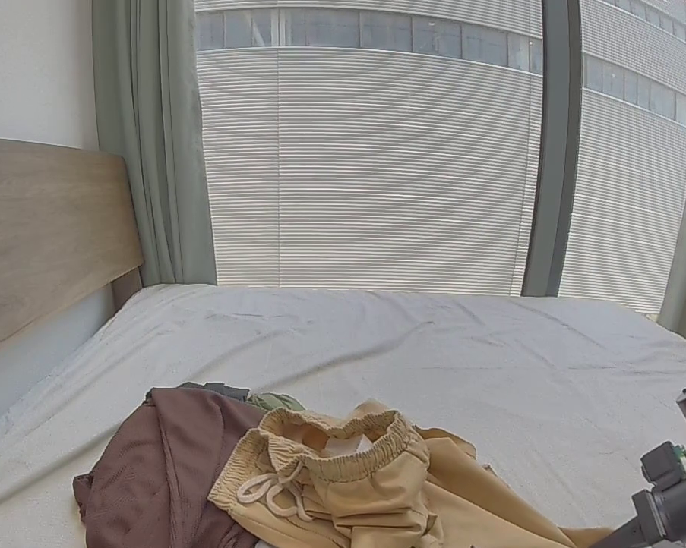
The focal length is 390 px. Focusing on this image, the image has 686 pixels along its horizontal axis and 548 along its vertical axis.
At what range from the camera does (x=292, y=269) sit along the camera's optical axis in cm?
151.3

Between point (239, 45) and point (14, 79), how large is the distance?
0.838 meters

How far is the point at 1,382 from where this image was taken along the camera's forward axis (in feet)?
1.832

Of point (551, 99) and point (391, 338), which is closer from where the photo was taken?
point (391, 338)

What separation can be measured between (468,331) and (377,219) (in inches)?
25.05

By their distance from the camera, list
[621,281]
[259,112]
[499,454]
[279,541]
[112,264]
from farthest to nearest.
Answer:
1. [621,281]
2. [259,112]
3. [112,264]
4. [499,454]
5. [279,541]

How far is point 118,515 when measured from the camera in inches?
11.93

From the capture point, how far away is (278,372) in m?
0.730

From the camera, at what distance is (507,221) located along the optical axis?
1.644 m

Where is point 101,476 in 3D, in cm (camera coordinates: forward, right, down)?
(34.7, -26.9, 21.9)

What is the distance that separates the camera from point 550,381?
782 millimetres

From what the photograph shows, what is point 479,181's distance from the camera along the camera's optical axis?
1595mm

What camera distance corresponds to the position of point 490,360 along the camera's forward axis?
0.867 meters

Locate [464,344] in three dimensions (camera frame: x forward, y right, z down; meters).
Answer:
(0.951, 0.300, 0.164)

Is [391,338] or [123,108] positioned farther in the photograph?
[123,108]

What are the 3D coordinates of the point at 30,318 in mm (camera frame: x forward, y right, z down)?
(640, -626, 62)

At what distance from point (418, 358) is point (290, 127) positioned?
3.263 feet

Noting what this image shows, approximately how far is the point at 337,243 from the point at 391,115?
0.524 meters

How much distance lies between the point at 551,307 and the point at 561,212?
411 mm

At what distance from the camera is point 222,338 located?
879 millimetres

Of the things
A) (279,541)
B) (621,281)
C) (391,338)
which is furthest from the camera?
(621,281)

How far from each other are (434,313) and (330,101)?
851 mm
